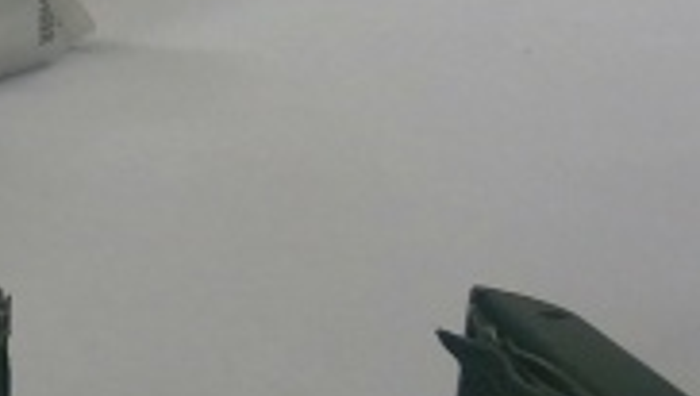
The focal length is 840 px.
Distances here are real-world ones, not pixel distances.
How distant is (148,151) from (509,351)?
222 mm

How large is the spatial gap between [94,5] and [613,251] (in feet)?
0.923

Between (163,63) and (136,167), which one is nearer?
(136,167)

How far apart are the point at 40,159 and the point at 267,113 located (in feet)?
0.282

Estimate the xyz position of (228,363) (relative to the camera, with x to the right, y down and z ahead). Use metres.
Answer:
(-0.030, 0.041, 0.206)

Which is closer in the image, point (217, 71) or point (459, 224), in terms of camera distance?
point (459, 224)

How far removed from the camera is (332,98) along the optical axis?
329mm

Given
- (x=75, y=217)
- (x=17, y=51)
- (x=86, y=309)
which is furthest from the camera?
(x=17, y=51)

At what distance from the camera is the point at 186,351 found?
20.9 cm

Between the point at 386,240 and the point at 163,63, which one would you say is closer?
the point at 386,240

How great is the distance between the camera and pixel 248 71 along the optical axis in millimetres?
349

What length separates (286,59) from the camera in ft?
1.176

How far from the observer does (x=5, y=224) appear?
0.835 feet

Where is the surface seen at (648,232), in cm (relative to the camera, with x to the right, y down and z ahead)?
(8.1, 1.1, 25.8)

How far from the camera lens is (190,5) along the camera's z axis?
414 mm

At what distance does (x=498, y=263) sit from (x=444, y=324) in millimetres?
31

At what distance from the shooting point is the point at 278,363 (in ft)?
0.679

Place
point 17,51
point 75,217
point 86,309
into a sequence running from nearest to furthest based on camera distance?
point 86,309, point 75,217, point 17,51

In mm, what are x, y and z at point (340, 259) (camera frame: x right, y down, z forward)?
(-3, 18, 244)

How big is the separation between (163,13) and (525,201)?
0.704 ft

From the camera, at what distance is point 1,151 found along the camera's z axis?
29.4 centimetres

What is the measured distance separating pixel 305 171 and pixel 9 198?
0.327ft

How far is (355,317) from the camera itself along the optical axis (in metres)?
0.223
